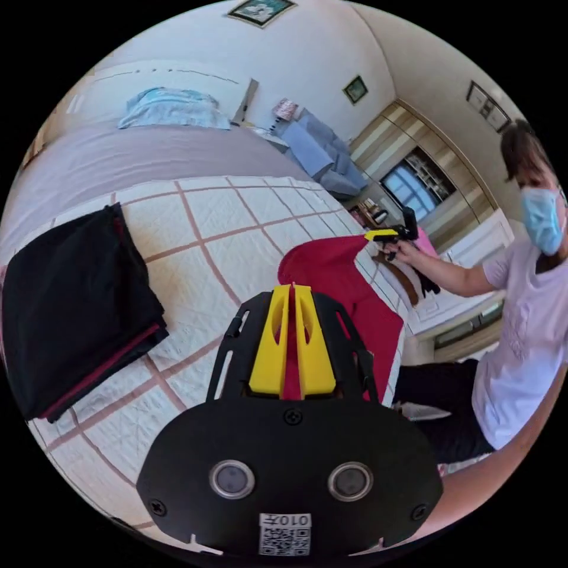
Q: what depth is point (373, 165) at
Give it in mm. Digits only.
A: 2605
Q: Estimate, in the real 3D scene, the distance from point (216, 341) to point (373, 165). Give it in mm. Digits only.
A: 4071
Q: At what distance from the camera does point (194, 278) appear, in mm? Digits only.
A: 271
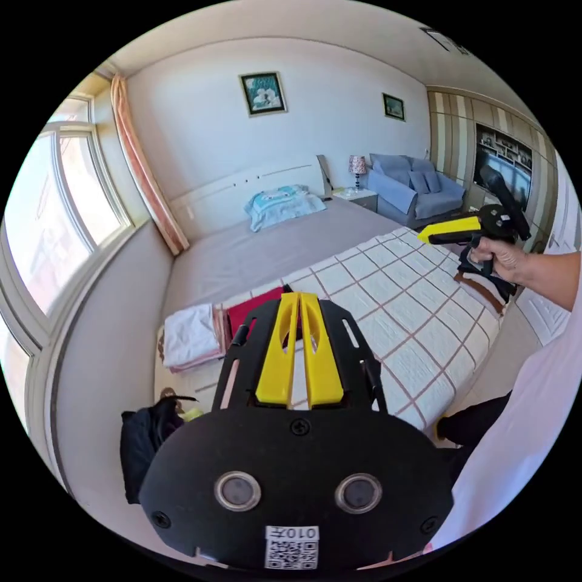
Q: what depth is point (237, 197) at
Give it in mm. Digits only.
A: 1672
Q: Estimate, in the real 3D scene, the distance from point (237, 197) to point (352, 434). Give it in mm. Digits only.
A: 2107
Q: At what distance from the camera does point (352, 434) appear, in mm? Digits only.
A: 43
